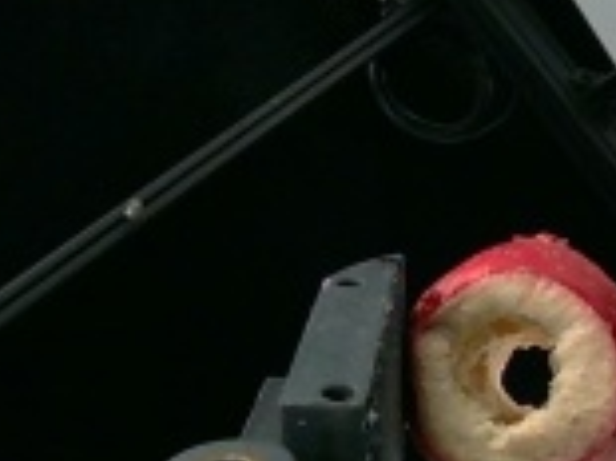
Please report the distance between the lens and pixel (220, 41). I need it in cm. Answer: 143.5 centimetres.
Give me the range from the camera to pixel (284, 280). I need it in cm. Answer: Looks like 138.2 centimetres.
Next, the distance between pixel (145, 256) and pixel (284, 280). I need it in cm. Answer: 21.2 centimetres
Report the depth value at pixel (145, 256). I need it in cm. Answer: It's about 131.7 centimetres away.
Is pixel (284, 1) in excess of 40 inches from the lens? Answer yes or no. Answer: yes
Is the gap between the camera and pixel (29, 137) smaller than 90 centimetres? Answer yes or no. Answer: no
